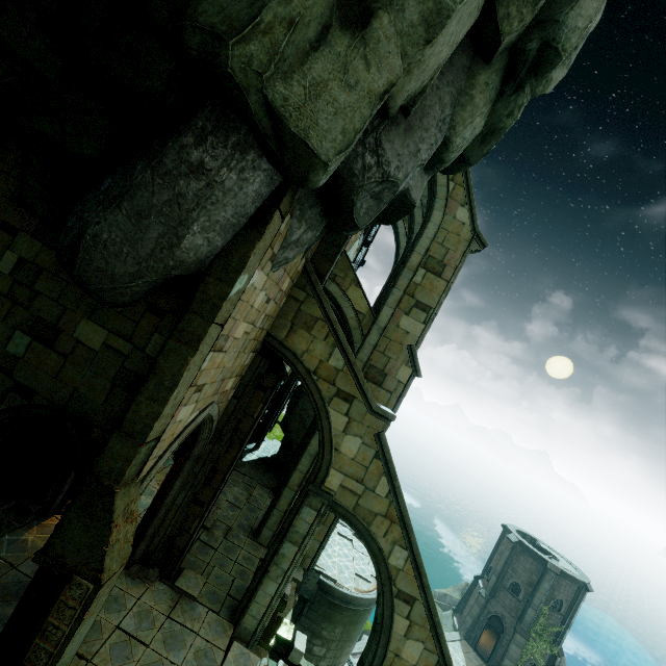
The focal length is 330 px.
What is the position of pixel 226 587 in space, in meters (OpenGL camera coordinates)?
(-3.42, -8.15, -10.67)

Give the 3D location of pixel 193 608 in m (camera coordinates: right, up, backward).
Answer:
(-3.96, -7.79, -9.43)

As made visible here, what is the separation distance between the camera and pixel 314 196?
22.8 ft

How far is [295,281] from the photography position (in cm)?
1004

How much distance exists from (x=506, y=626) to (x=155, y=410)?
118 feet

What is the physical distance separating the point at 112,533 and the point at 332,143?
7461 millimetres

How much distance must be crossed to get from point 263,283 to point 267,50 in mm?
4040

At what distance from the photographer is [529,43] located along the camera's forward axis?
24.2ft

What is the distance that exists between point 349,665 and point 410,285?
922 inches

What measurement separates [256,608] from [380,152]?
39.8ft

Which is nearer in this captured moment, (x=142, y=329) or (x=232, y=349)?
(x=142, y=329)

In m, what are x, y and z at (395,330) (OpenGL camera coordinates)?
(2.69, 0.11, -14.21)

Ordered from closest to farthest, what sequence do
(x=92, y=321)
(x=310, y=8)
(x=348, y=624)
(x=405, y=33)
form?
(x=310, y=8), (x=405, y=33), (x=92, y=321), (x=348, y=624)

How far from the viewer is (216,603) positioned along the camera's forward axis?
995cm

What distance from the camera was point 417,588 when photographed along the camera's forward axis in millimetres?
9523

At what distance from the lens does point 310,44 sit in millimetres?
4664

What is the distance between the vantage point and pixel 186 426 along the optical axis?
289 inches

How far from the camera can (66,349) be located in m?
6.11

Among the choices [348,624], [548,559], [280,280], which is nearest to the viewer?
[280,280]

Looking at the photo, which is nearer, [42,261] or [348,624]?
[42,261]

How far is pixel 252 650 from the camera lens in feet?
31.2

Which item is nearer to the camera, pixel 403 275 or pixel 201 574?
pixel 201 574

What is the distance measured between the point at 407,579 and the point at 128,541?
750 centimetres
